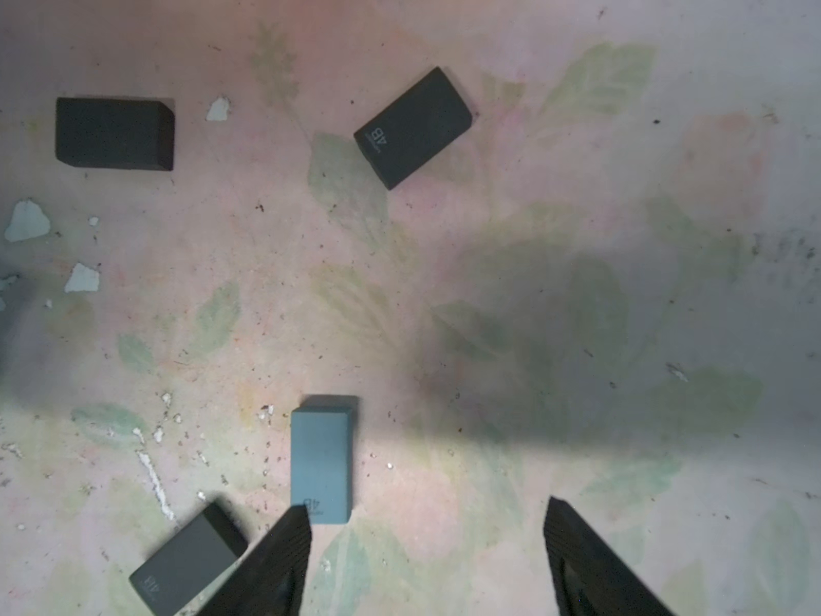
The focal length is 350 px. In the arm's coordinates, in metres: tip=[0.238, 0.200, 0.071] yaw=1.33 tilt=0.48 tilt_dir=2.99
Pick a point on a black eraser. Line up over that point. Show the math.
Black eraser: at (426, 118)
Where the gripper would land: (426, 442)
Error right in the picture ≈ -0.001 m
Error up in the picture ≈ 0.129 m
Picture right, in the arm's axes = (cos(yaw), sin(yaw)) = (cos(1.33), sin(1.33)) = (0.238, 0.971)
Picture up, in the arm's axes = (-sin(yaw), cos(yaw)) = (-0.971, 0.238)
Move = error right × picture right + error up × picture up = -0.001 × (0.238, 0.971) + 0.129 × (-0.971, 0.238) = (-0.125, 0.030) m
Goal = tip + move = (0.238, 0.200) + (-0.125, 0.030) = (0.113, 0.230) m
Length of the move = √((-0.125)² + 0.030²) = 0.129 m
Lined up to begin with (within 0.02 m)? 0.129 ≥ 0.02, so no
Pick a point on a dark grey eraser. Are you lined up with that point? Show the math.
Dark grey eraser: at (207, 546)
Where the gripper would land: (426, 442)
Error right in the picture ≈ -0.095 m
Error up in the picture ≈ -0.042 m
Picture right, in the arm's axes = (cos(yaw), sin(yaw)) = (cos(1.33), sin(1.33)) = (0.238, 0.971)
Picture up, in the arm's axes = (-sin(yaw), cos(yaw)) = (-0.971, 0.238)
Move = error right × picture right + error up × picture up = -0.095 × (0.238, 0.971) + (-0.042) × (-0.971, 0.238) = (0.018, -0.102) m
Goal = tip + move = (0.238, 0.200) + (0.018, -0.102) = (0.256, 0.098) m
Length of the move = √(0.018² + (-0.102)²) = 0.104 m
Lined up (within 0.02 m)? 0.104 ≥ 0.02, so no
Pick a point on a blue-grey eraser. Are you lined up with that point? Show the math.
Blue-grey eraser: at (320, 425)
Where the gripper would land: (426, 442)
Error right in the picture ≈ -0.045 m
Error up in the picture ≈ 0.008 m
Picture right, in the arm's axes = (cos(yaw), sin(yaw)) = (cos(1.33), sin(1.33)) = (0.238, 0.971)
Picture up, in the arm's axes = (-sin(yaw), cos(yaw)) = (-0.971, 0.238)
Move = error right × picture right + error up × picture up = -0.045 × (0.238, 0.971) + 0.008 × (-0.971, 0.238) = (-0.018, -0.042) m
Goal = tip + move = (0.238, 0.200) + (-0.018, -0.042) = (0.220, 0.158) m
Length of the move = √((-0.018)² + (-0.042)²) = 0.046 m
Lined up (within 0.02 m)? 0.046 ≥ 0.02, so no
